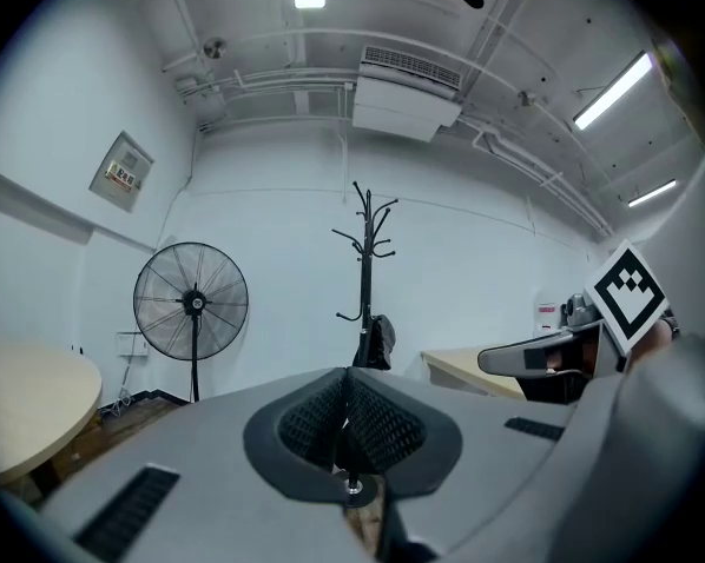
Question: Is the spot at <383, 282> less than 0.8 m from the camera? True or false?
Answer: false

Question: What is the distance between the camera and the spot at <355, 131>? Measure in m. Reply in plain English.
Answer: It's about 1.81 m away.

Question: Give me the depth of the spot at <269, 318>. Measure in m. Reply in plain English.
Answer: It's about 1.44 m away.

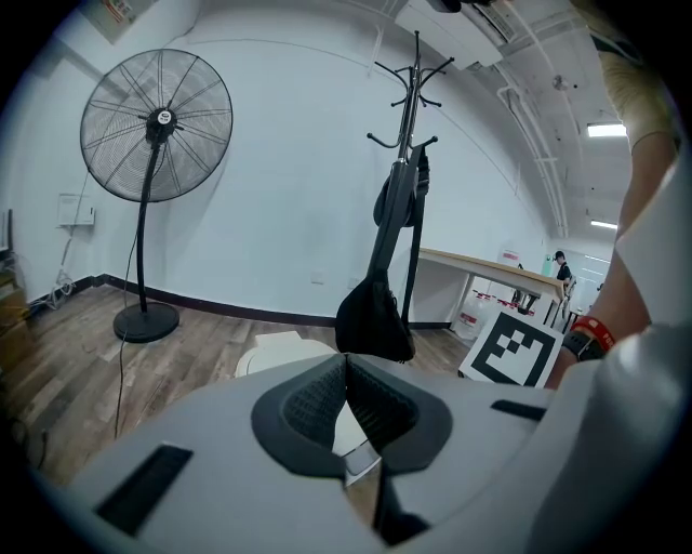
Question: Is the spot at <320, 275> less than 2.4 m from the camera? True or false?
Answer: true

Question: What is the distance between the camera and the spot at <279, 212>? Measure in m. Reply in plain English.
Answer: It's about 1.02 m away.

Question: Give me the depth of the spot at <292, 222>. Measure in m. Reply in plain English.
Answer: It's about 1.06 m away.

